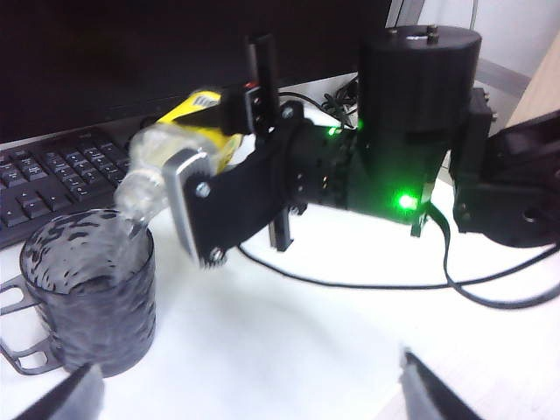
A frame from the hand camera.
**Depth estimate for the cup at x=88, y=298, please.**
~230 millimeters.

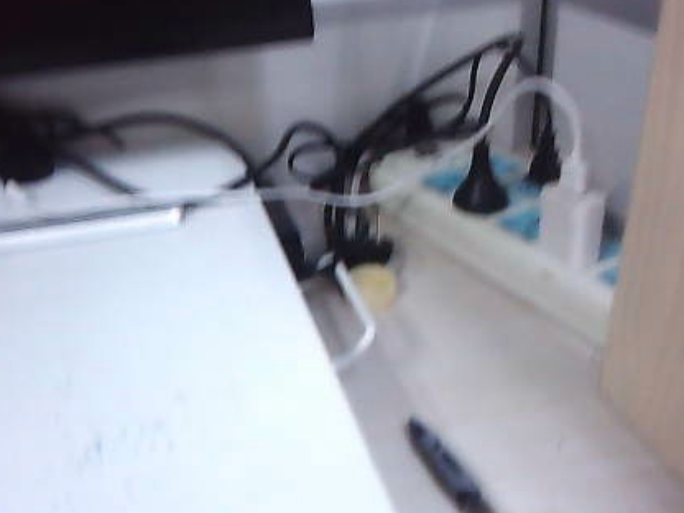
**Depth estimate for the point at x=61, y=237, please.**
~432 millimeters.

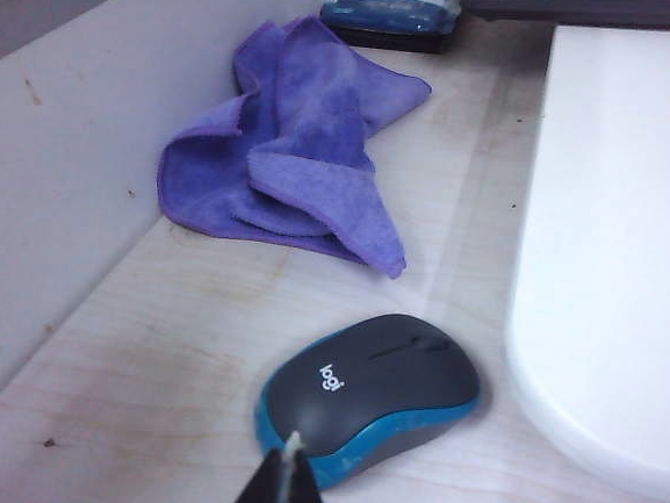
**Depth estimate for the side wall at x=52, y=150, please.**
~260 millimeters.

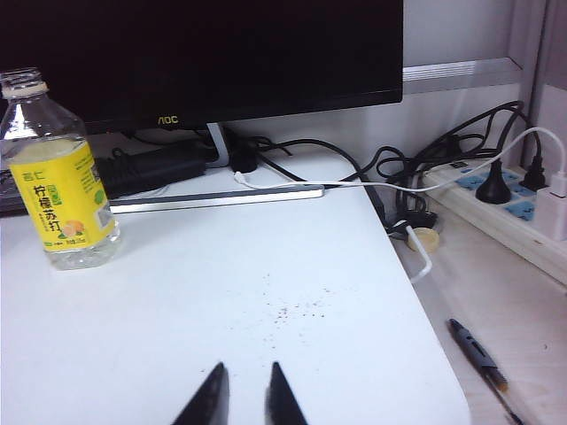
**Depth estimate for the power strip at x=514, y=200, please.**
~443 millimeters.

